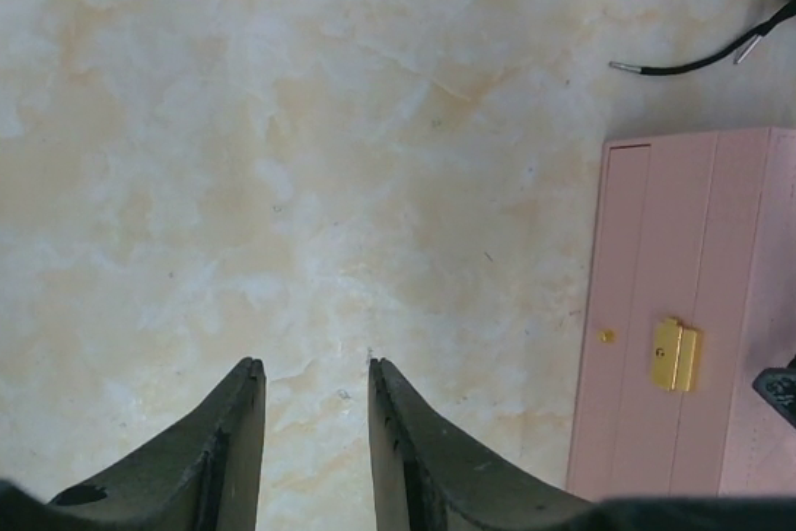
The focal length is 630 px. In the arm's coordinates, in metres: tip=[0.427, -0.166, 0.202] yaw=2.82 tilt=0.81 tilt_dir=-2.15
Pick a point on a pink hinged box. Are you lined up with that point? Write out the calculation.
Pink hinged box: at (757, 253)
Spot straight below the gripper: (221, 296)
Offset right in the image ≈ 0.234 m
Offset up in the image ≈ 0.026 m
Image right, in the arm's axes = (cos(yaw), sin(yaw)) = (cos(2.82), sin(2.82)) = (-0.949, 0.316)
Image up, in the arm's axes = (-sin(yaw), cos(yaw)) = (-0.316, -0.949)
Move = offset right × image right + offset up × image up = 0.234 × (-0.949, 0.316) + 0.026 × (-0.316, -0.949) = (-0.230, 0.049) m
Target = tip + move = (0.427, -0.166) + (-0.230, 0.049) = (0.197, -0.117) m
Distance to move = √((-0.230)² + 0.049²) = 0.235 m
Lined up (within 0.02 m)? 0.235 ≥ 0.02, so no
